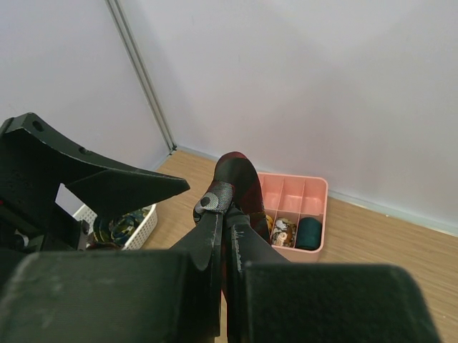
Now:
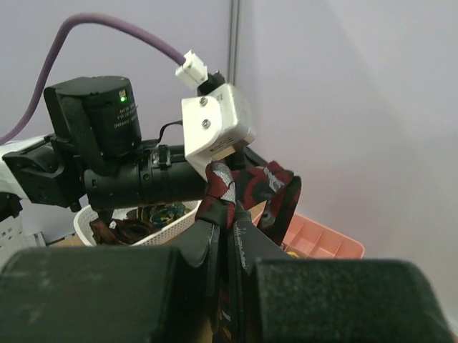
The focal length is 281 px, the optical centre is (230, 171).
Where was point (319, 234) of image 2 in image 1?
[281, 183]
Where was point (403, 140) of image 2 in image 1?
[328, 65]
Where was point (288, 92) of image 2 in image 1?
[198, 50]
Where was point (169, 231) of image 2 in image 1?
[135, 242]
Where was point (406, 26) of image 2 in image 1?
out of view
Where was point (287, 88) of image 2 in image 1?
[195, 47]
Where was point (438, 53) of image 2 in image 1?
out of view
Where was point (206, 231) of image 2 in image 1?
on the gripper
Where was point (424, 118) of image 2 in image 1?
[340, 35]
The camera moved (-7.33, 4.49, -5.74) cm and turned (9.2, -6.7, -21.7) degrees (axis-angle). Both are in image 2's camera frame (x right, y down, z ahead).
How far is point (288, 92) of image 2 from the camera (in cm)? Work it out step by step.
In image 1: (198, 50)
Lens distortion: small
Without the rotation = (198, 50) rotated by (-9.2, 6.7, 21.7) degrees = (267, 102)
Parallax in x = 267 - 288 = -21 px
Pixels from centre = 267 - 230 = 37 px
Depth = (focal length * move right - pixels from centre * move ahead) / parallax = (281 * (-7.33) - 37 * (-5.74)) / (-21) = (-2059.73 - (-212.38)) / (-21) = -1847.35 / (-21) = 88.0 cm
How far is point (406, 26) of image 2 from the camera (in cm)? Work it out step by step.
In image 1: out of view, so can't triangulate
Depth by eye ~ 57.9 cm
